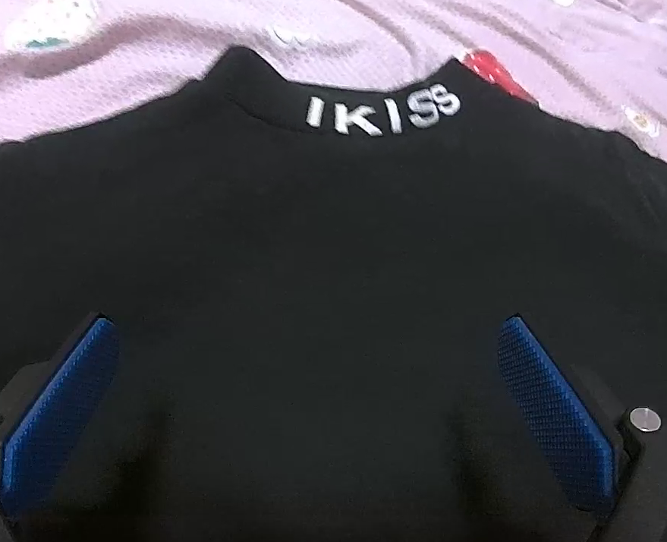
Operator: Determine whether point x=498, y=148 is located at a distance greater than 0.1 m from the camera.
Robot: Yes
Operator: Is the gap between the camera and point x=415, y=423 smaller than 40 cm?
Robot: Yes
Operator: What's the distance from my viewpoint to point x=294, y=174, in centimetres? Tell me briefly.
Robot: In this image, the depth of point x=294, y=174 is roughly 19.8 cm.
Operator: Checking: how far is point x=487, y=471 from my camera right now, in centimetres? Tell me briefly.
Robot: The range from the camera to point x=487, y=471 is 15.3 cm.
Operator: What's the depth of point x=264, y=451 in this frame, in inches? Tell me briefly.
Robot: The z-distance from the camera to point x=264, y=451 is 5.6 in.
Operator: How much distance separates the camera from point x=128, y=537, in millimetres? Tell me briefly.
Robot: In this image, the depth of point x=128, y=537 is roughly 123 mm.
